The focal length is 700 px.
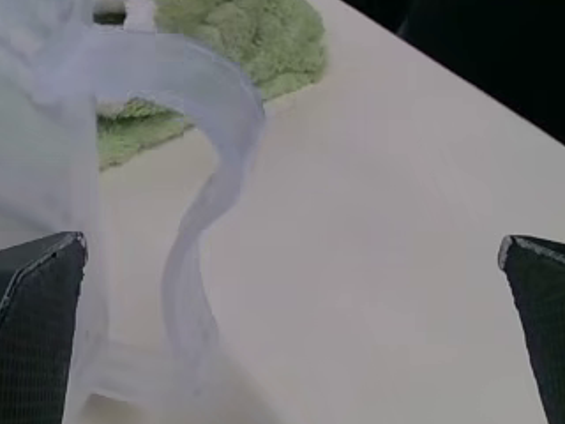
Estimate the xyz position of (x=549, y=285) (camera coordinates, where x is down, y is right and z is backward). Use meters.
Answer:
(0.009, 0.032, -0.091)

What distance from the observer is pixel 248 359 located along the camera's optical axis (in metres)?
0.165

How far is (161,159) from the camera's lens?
217 millimetres

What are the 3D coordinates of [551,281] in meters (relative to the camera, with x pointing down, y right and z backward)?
(0.009, 0.032, -0.091)

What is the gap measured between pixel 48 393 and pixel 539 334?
61mm

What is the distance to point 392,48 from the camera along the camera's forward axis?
0.960 ft

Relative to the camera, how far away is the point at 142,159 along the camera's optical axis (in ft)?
0.705

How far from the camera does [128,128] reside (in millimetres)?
220

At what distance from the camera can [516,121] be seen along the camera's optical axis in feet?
0.890

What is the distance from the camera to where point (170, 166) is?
0.215m

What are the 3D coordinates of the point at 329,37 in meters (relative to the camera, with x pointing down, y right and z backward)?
(-0.071, 0.019, -0.291)

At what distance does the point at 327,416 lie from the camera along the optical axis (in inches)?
6.28

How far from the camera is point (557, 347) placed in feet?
0.293
